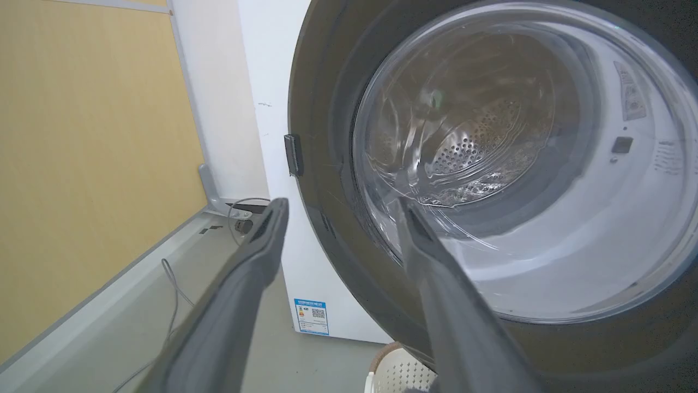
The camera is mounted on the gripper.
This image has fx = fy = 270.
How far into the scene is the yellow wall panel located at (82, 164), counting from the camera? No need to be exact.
about 64 cm
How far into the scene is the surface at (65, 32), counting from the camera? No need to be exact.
about 57 cm
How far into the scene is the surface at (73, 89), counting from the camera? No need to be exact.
about 60 cm
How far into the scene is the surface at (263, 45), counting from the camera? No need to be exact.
about 34 cm
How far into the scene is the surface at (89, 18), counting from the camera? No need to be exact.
about 61 cm
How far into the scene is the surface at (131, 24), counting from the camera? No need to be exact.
about 71 cm
